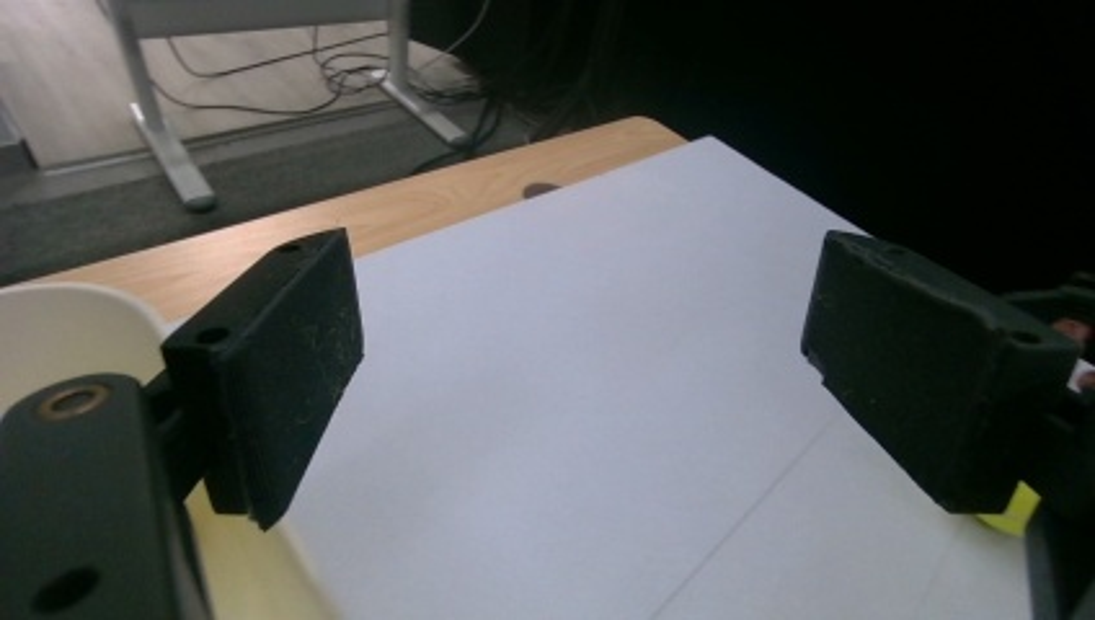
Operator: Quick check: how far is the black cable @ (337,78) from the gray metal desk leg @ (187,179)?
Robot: Around 817 mm.
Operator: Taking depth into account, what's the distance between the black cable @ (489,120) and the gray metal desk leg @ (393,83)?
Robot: Straight line: 352 mm.
